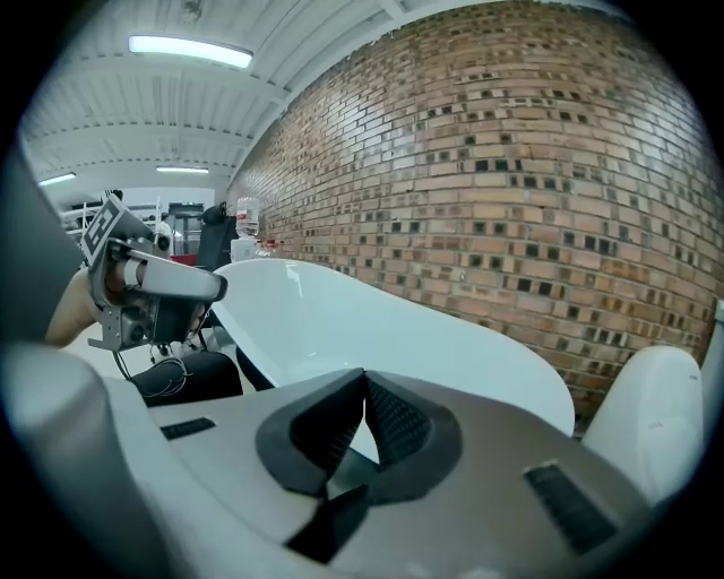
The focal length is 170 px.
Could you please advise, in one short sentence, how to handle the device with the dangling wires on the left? Please hold it by its rigid body and take care not to snag or pull the wires.
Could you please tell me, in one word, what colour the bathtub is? White
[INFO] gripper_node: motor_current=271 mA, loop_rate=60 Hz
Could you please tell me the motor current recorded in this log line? It is 271 mA.
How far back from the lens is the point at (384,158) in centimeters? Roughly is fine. 72 cm
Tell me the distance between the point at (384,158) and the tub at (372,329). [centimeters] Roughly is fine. 83 cm
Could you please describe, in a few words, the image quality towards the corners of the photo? Dark, with fisheye distortion.
